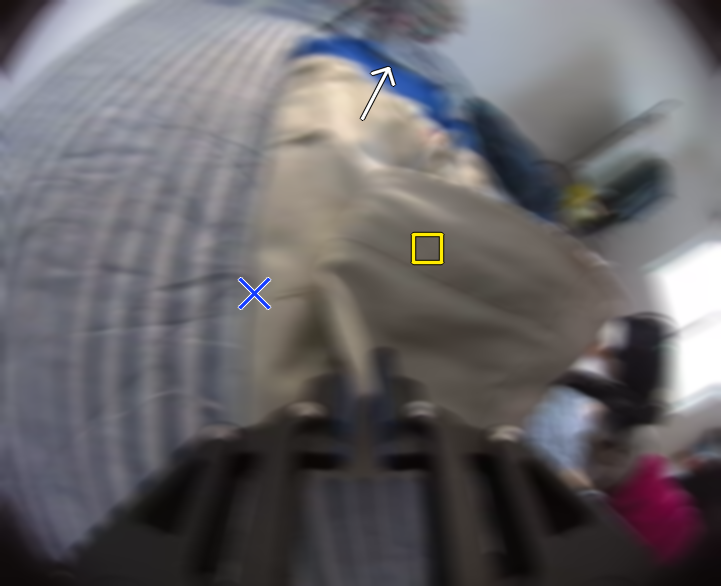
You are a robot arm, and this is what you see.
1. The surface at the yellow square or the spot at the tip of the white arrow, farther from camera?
spot at the tip of the white arrow
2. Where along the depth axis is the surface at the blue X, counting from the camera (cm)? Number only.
11.8
